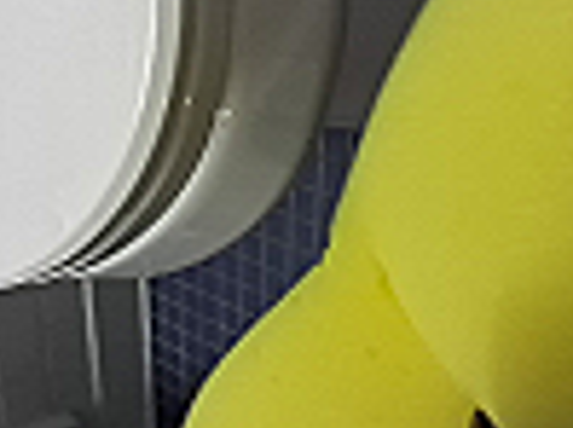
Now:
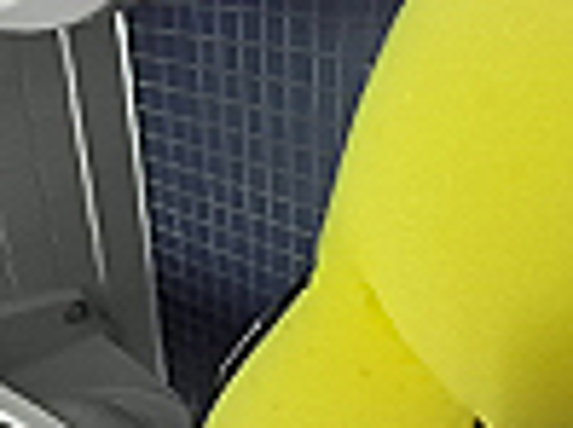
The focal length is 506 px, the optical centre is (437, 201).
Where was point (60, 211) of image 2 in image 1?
[58, 334]
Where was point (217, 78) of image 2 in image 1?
hidden
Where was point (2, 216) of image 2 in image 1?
out of view
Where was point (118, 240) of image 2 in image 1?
[117, 356]
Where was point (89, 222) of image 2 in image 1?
[88, 342]
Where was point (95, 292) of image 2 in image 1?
[89, 413]
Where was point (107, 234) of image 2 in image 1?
[105, 351]
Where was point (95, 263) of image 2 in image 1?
[91, 383]
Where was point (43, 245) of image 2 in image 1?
[36, 372]
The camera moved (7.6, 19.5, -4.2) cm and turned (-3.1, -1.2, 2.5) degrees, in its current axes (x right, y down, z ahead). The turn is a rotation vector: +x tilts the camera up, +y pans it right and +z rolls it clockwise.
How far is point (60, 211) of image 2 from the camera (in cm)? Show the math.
Match in image 1: (58, 334)
Lens distortion: small
Without the rotation = (58, 334) rotated by (3.1, 1.2, -2.5) degrees = (85, 319)
Parallax in y = 319 − 211 = 108 px
Pixels from centre = 319 − 201 = 118 px
Depth = (focal length × move down − pixels from centre × move ahead) ÷ parallax = (506 × 19.5 − 118 × (-4.2)) ÷ 108 = (9867 − (-495.6)) ÷ 108 = 10362.6 ÷ 108 = 96.0 cm
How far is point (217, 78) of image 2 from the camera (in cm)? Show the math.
Match in image 1: hidden, so can't triangulate
Depth by eye ≈ 88.8 cm
